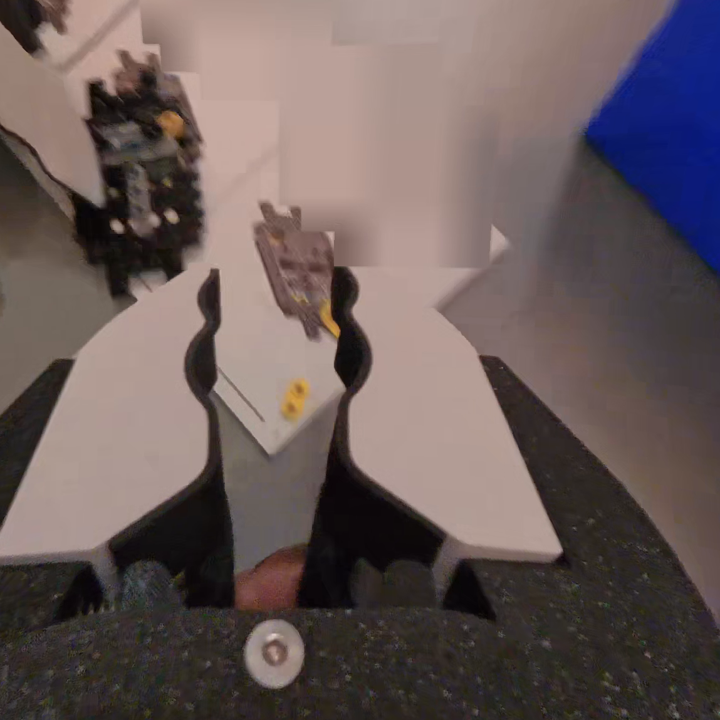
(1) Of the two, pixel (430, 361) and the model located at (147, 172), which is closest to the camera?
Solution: pixel (430, 361)
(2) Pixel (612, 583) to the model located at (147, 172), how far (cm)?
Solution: roughly 20.3 centimeters
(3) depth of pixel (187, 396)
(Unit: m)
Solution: roughly 0.082 meters
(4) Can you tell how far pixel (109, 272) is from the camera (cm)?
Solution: roughly 18.9 centimeters
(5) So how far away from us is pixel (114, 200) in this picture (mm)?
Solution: roughly 194 millimeters
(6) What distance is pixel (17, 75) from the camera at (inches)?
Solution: roughly 5.5 inches
